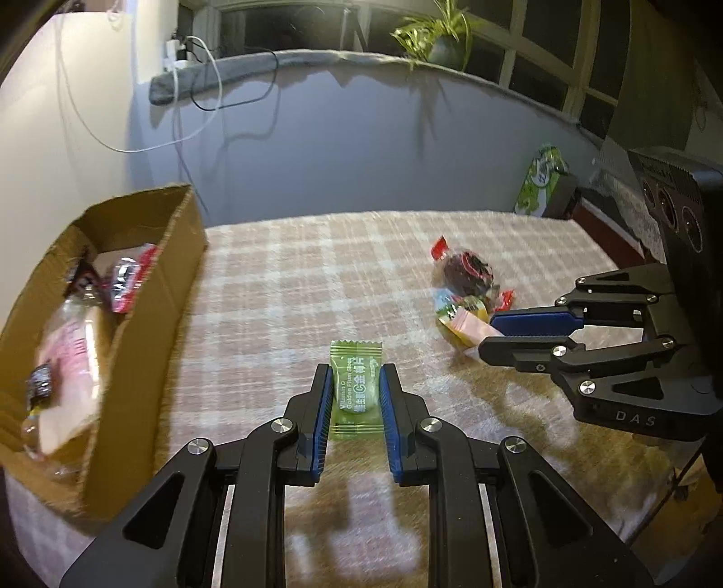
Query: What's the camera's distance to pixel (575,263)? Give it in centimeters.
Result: Its depth is about 29.1 centimeters.
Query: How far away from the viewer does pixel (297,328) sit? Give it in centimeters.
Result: 19.1 centimeters, roughly.
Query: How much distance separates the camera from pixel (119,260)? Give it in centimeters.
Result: The depth is 21.2 centimeters.
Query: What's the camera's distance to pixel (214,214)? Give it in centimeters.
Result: Close to 64.8 centimeters.
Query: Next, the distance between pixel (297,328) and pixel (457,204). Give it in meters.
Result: approx 0.792 meters
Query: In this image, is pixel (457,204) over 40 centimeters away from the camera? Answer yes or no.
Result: yes
